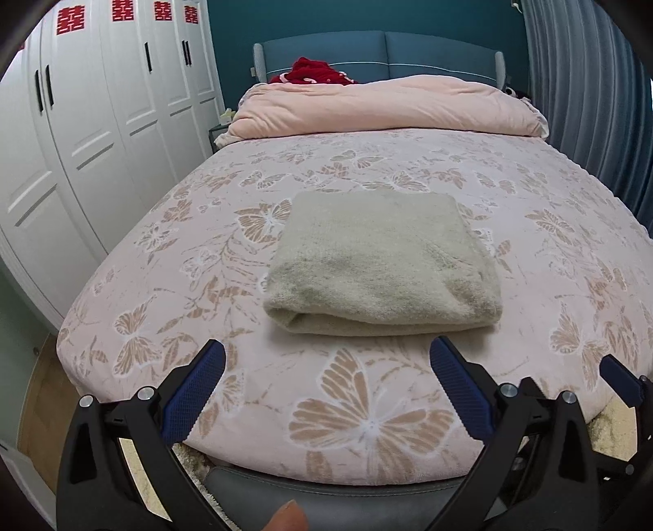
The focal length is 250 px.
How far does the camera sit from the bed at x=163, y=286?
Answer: 0.336 m
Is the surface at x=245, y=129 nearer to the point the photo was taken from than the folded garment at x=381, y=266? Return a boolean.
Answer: False
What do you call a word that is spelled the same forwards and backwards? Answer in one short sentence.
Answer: It is called a palindrome.
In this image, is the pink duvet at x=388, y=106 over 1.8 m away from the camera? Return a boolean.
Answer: False
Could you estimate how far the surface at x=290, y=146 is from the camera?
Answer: 0.814 m
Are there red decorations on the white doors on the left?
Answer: Yes, there are.
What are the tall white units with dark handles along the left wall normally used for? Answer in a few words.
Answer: Storing clothes
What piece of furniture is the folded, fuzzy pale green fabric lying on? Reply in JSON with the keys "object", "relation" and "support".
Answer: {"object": "folded pale green fabric", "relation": "on", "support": "bed"}
